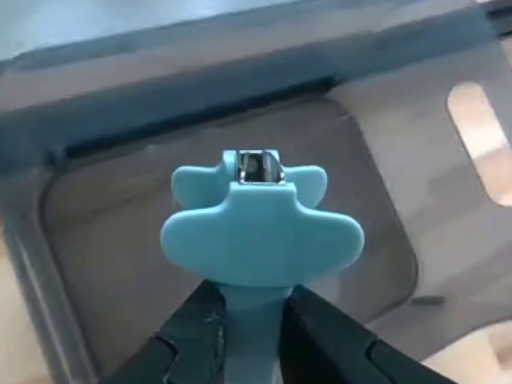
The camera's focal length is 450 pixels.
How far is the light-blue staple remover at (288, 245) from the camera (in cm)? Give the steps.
Real span ≈ 2.9 cm
Opposite edges: (212, 282), (349, 217)
Span in the image = √((349 − 212)² + (282 − 217)²) = 152 px
Distance = focal length × real span / span in the image = 450 × 2.9 / 152 = 8.6 cm
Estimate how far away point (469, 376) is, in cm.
23.9
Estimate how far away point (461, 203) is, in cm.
26.1
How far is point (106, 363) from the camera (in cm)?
19.1
